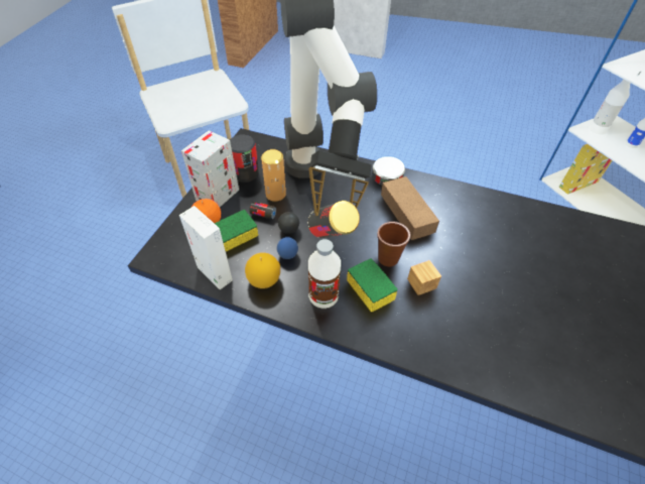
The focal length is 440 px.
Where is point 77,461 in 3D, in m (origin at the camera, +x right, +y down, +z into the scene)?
(-0.852, 0.762, 1.470)

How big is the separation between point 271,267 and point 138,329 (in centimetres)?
113.3

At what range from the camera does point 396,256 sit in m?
0.99

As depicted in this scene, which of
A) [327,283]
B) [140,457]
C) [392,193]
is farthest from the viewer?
[140,457]

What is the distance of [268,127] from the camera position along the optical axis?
2684mm

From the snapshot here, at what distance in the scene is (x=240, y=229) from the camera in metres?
1.04

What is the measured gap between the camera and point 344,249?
105.0cm

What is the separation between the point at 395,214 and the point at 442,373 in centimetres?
41.3

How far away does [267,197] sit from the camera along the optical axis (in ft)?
3.76

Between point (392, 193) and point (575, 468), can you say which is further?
point (575, 468)

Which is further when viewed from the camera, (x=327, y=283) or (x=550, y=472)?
(x=550, y=472)

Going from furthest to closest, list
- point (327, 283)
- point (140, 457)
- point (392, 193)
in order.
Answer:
1. point (140, 457)
2. point (392, 193)
3. point (327, 283)

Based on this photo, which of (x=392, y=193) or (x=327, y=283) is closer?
(x=327, y=283)

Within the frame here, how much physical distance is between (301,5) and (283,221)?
1.493ft

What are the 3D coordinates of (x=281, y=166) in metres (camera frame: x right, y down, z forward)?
(-0.100, -0.184, 1.070)

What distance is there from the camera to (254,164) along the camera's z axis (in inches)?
45.84

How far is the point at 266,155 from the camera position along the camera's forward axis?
106.0cm

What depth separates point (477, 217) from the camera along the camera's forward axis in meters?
1.12

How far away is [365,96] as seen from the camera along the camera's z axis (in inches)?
36.49

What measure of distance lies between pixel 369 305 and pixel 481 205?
0.43 metres

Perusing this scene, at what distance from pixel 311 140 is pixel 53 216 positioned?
1.75 m

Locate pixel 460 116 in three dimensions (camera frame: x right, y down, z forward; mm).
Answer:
(839, -770, 2758)

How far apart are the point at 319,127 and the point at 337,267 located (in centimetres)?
42.6
